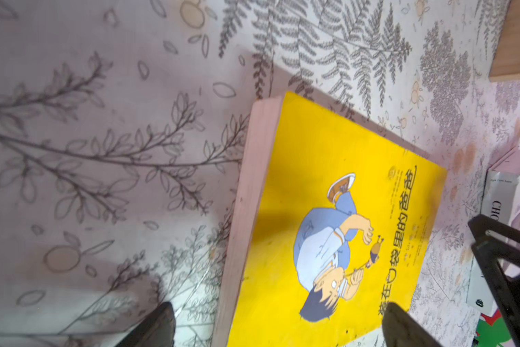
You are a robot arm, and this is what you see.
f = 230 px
In the gripper's forward direction, the gap from the tips to the book at (338, 196) measures 56 mm.
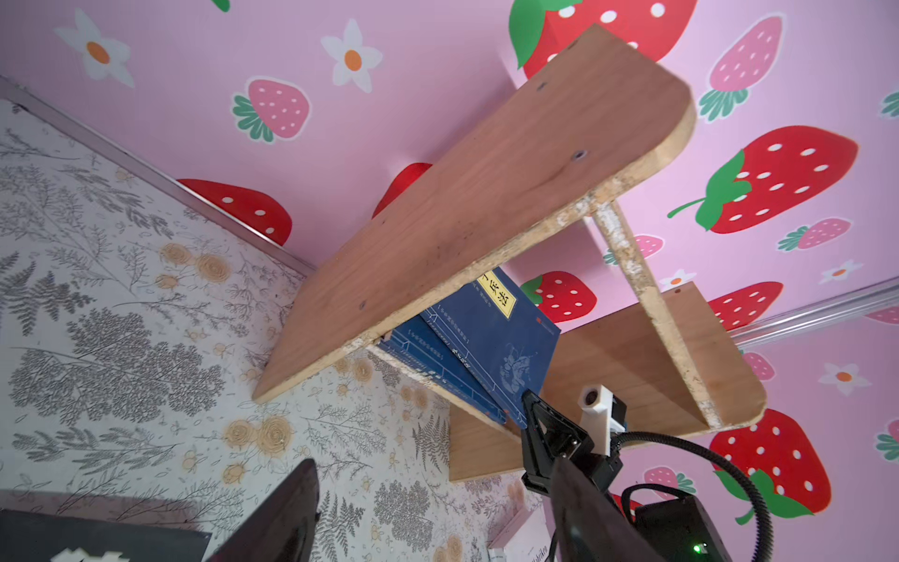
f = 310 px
In the gripper's forward direction, the gap from the tips to the yellow label measures 267 mm.
